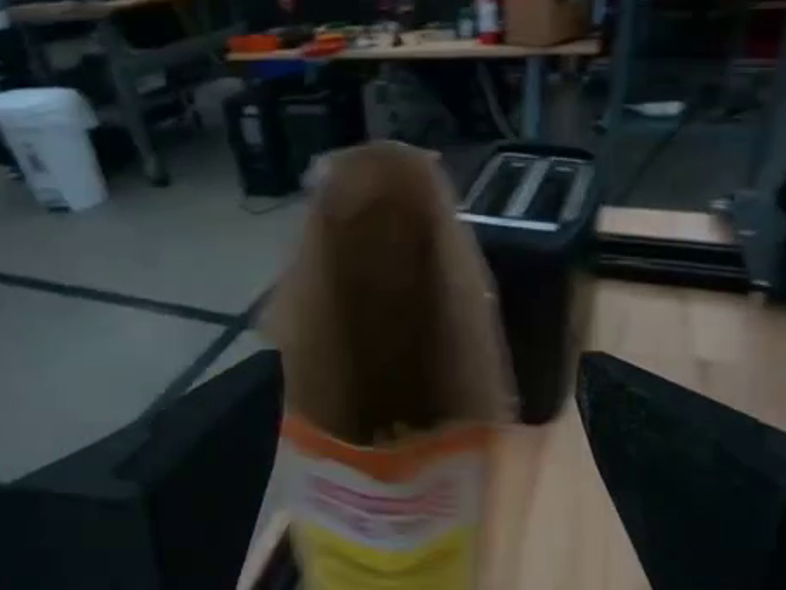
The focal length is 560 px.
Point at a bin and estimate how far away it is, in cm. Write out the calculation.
Location: (42, 118)
Opposite edges: (20, 165), (96, 119)
Apparent span = sqrt((96 - 20)**2 + (165 - 119)**2) = 89 px
True span ~ 45.9 cm
Depth = focal length * true span / apparent span = 560 * 45.9 / 89 = 288.8 cm
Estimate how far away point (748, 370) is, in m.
0.48
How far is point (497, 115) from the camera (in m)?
2.93
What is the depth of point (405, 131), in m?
3.21
